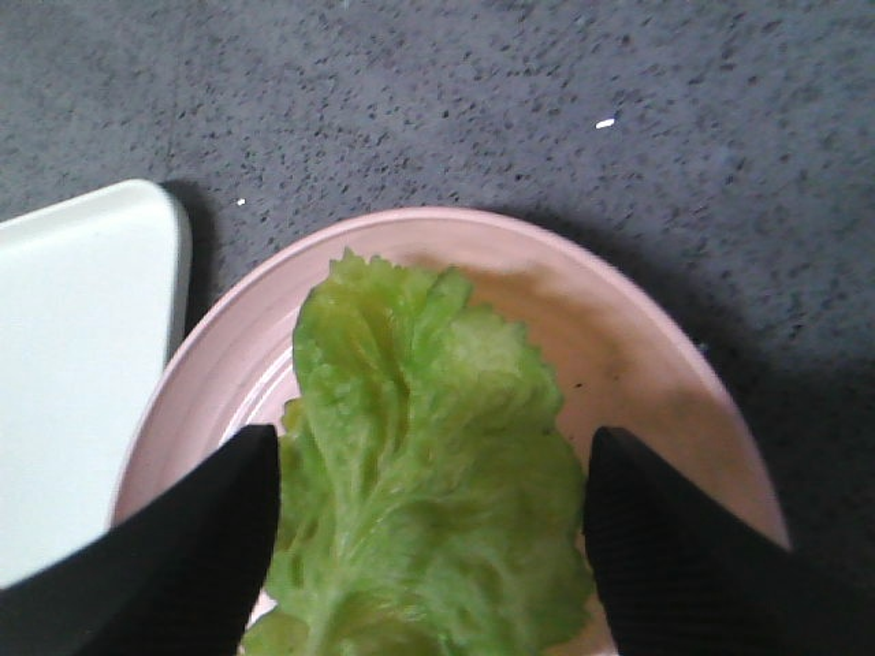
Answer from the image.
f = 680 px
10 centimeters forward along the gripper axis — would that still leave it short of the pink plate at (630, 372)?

Nope.

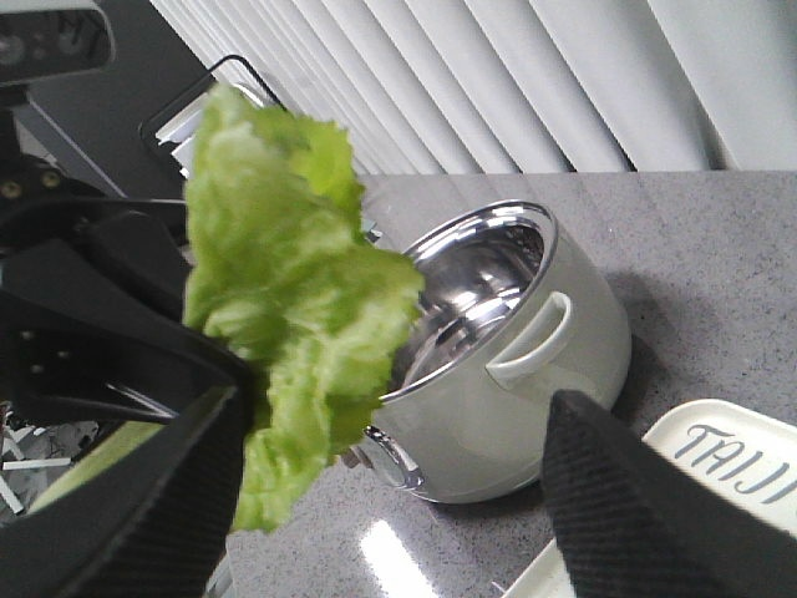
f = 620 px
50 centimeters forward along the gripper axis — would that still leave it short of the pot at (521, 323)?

Nope.

